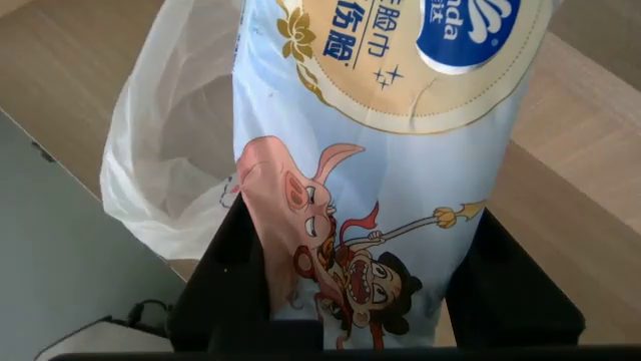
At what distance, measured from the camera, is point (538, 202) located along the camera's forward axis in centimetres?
52.5

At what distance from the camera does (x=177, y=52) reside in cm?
37.6

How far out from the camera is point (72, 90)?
1.494 ft

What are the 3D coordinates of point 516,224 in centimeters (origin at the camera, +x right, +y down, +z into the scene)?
(30.1, 7.4, 50.1)

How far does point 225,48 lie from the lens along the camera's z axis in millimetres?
435

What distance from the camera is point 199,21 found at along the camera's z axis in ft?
1.296

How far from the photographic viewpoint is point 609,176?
1.512 feet

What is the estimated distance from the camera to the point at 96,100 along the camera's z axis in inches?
17.95

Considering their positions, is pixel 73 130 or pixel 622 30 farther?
pixel 73 130

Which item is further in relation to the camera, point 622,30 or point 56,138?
point 56,138

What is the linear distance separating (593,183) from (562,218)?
0.072 metres

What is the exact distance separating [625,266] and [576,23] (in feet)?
1.445

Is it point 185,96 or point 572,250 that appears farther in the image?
point 572,250

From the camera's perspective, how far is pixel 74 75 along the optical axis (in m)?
0.465

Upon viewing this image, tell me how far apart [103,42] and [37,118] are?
14.6 centimetres

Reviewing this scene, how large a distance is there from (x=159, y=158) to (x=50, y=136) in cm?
20.3

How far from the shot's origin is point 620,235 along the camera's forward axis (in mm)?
523

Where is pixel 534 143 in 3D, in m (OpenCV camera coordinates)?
(0.323, -0.048, 0.492)

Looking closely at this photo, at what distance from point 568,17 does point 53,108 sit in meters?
0.601

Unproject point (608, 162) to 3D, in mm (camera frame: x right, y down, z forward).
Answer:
(395, -17, 446)

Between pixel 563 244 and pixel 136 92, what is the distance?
0.624 meters
